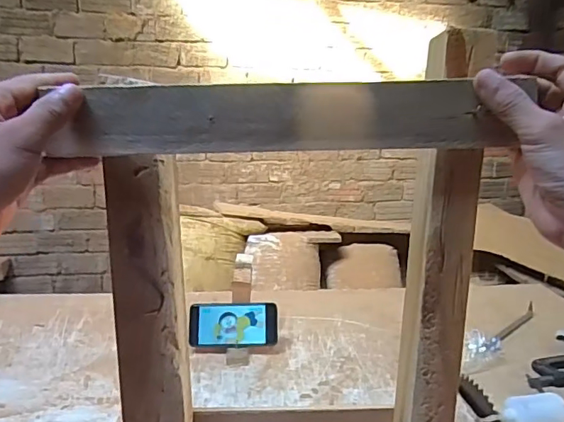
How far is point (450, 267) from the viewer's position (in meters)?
0.334

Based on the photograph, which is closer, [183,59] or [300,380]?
[300,380]

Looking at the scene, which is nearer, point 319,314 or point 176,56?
point 319,314

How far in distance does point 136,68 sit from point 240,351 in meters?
1.370

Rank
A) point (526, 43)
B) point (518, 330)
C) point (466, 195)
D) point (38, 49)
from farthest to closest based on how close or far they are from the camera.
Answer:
point (526, 43)
point (38, 49)
point (518, 330)
point (466, 195)

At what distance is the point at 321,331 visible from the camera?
40.01 inches

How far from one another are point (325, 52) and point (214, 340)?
4.819ft

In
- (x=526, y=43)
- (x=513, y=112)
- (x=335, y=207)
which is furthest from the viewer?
(x=526, y=43)

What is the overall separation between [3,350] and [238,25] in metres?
1.500

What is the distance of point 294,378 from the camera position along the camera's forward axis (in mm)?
847

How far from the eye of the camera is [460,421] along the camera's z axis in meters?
0.746

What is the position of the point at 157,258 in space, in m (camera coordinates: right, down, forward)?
(-0.083, 0.032, 0.332)

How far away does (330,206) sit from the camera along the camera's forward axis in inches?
84.01

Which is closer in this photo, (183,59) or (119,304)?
(119,304)

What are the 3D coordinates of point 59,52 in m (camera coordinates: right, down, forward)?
(-0.805, -0.577, 1.814)

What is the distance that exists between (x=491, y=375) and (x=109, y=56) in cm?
165.4

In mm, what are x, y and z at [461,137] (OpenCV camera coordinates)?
(112, -46, 312)

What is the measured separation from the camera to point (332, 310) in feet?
3.674

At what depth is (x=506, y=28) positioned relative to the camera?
2.291 m

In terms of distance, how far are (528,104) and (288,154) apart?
176.7 cm

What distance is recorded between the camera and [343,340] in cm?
97.1

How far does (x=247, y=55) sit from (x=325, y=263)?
88.7 cm

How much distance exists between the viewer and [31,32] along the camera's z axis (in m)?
1.802
